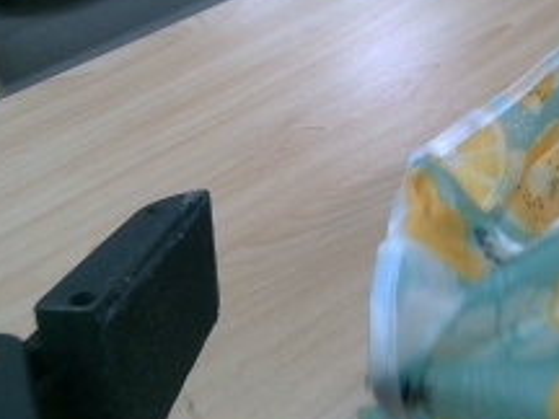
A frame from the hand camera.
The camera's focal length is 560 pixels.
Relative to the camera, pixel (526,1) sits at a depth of 40.6 cm.
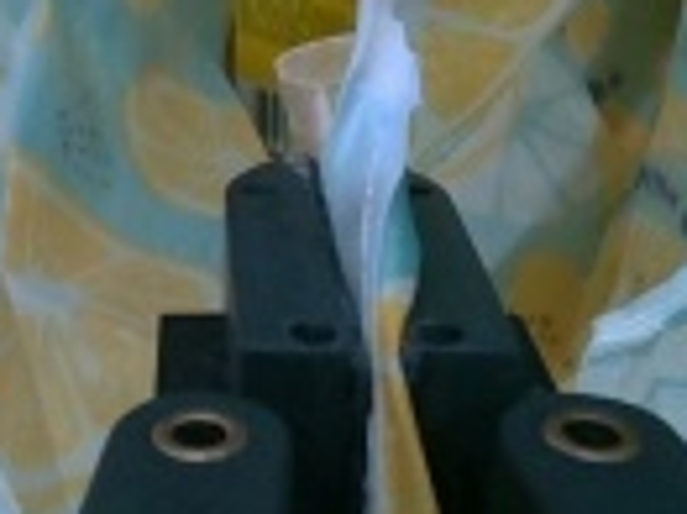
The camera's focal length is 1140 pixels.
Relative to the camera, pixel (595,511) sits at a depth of 6.7 cm.
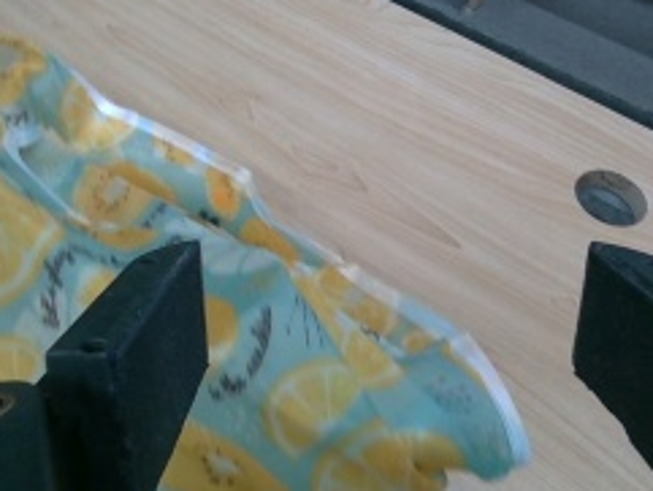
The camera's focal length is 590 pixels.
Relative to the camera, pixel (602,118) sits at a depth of 43.0 cm.
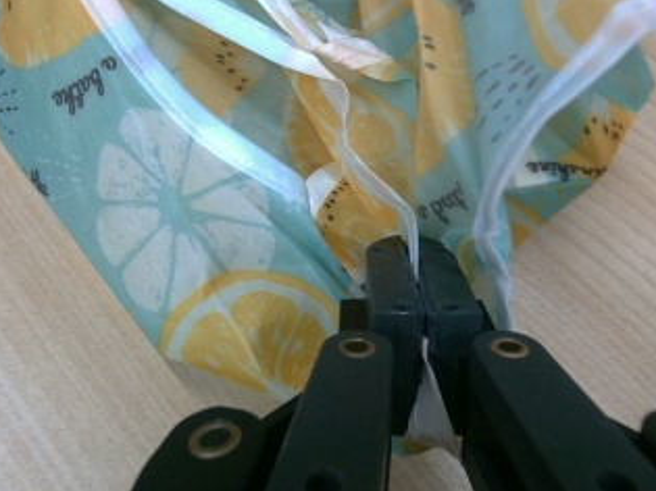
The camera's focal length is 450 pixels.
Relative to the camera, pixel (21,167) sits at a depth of 11.0 cm.
